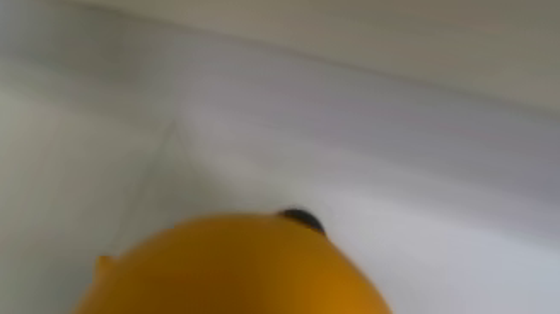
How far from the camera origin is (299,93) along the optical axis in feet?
0.855

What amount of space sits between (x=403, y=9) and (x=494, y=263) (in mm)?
102

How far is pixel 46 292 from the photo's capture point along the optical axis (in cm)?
20.1

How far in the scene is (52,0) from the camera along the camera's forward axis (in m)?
0.287

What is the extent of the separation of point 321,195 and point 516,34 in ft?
0.300

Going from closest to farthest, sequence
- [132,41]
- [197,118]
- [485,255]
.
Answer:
[485,255]
[197,118]
[132,41]

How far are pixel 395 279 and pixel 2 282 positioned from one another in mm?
152

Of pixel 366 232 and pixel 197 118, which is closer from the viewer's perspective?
pixel 366 232

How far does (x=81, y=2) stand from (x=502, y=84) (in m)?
0.203

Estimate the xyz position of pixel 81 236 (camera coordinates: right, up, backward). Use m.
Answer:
(-0.081, -0.032, -0.215)

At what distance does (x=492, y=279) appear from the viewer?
0.217 metres

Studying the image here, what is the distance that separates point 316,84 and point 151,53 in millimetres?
81

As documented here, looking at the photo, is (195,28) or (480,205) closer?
(480,205)

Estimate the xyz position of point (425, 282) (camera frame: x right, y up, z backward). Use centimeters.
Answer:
(5.2, -4.6, -21.4)

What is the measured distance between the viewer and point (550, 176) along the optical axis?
0.242 metres

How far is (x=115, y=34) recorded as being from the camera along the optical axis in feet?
0.905

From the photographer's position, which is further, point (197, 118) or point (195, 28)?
point (195, 28)

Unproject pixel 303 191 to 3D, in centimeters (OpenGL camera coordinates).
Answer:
(0.8, -1.4, -23.3)

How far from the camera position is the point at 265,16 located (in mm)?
258

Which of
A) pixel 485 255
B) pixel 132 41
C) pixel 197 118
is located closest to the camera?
pixel 485 255

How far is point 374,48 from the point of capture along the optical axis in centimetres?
25.6

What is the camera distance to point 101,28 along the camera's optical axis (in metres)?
0.278

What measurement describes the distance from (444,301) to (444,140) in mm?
70
